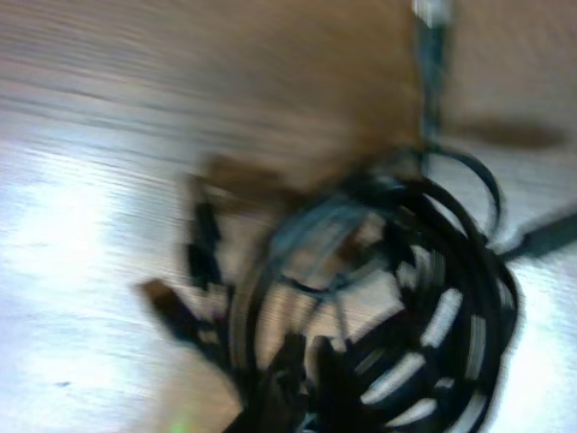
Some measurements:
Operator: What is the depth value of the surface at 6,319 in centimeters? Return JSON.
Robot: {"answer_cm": 24.0}
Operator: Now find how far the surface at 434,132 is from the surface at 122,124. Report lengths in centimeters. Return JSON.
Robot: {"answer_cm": 12.1}
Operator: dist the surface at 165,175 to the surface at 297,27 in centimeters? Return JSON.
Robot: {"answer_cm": 8.1}
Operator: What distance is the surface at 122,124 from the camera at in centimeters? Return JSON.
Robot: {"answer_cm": 15.9}
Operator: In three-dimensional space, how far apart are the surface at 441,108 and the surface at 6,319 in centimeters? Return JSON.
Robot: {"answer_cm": 26.2}
